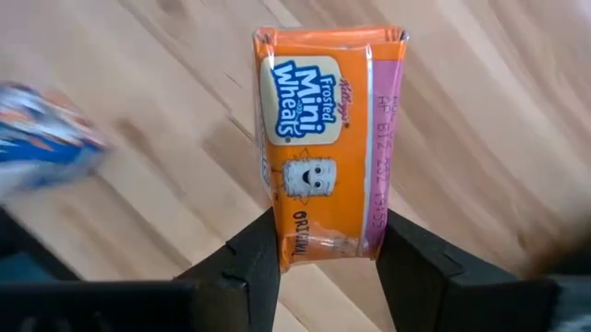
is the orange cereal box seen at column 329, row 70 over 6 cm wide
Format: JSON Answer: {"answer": false}
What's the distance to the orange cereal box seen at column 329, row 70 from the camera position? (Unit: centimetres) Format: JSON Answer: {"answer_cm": 7.5}
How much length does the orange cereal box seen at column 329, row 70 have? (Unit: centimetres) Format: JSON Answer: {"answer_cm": 6.5}
